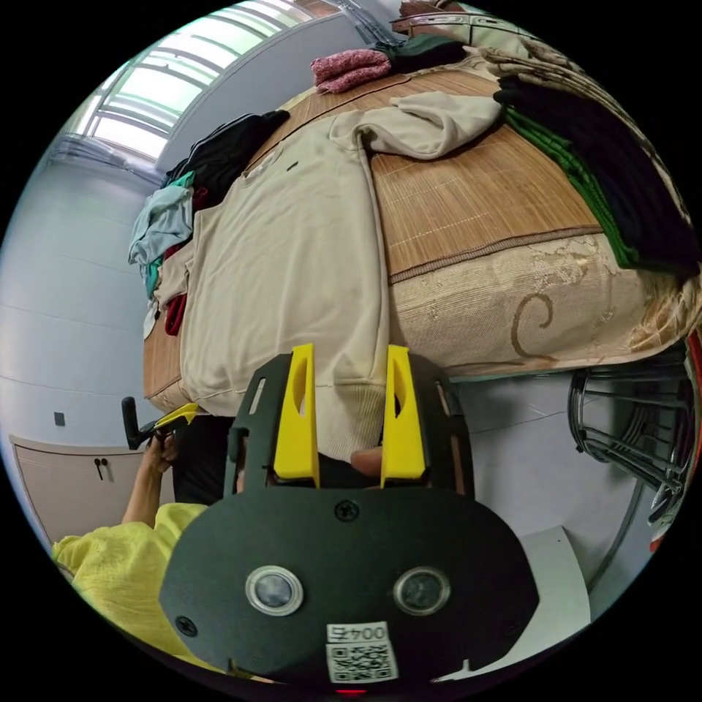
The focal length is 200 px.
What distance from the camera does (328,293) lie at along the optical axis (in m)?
0.276

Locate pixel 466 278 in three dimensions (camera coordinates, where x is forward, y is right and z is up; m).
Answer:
(0.197, 0.132, 0.087)

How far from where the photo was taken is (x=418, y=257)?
0.743 ft

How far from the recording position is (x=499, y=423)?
66.1 cm

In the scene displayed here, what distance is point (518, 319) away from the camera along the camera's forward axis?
0.607ft

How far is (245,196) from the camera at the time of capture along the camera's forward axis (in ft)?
1.660

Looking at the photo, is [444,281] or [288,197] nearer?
[444,281]

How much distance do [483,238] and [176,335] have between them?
1.001 metres

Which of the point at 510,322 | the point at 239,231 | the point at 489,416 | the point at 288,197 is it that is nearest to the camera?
the point at 510,322

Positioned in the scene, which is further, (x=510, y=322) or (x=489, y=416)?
(x=489, y=416)

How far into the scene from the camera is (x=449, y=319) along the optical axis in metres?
0.213

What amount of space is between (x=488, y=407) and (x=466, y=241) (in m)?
0.738

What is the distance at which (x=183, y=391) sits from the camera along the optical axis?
1.956ft

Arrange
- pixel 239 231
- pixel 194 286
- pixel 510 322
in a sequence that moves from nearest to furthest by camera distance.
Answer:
pixel 510 322 < pixel 239 231 < pixel 194 286

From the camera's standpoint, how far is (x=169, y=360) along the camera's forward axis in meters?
0.703

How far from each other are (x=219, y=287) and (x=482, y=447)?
42.20 inches

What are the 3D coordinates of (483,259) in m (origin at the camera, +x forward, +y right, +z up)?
(0.188, 0.153, 0.110)

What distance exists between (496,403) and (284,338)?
81.6 cm

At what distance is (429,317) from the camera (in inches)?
8.71

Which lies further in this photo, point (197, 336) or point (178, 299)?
point (178, 299)

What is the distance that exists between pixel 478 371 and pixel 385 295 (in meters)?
0.203

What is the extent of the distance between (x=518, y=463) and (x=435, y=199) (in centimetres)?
93.5

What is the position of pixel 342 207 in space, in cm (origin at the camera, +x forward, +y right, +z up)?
(28.2, -1.1, 24.3)
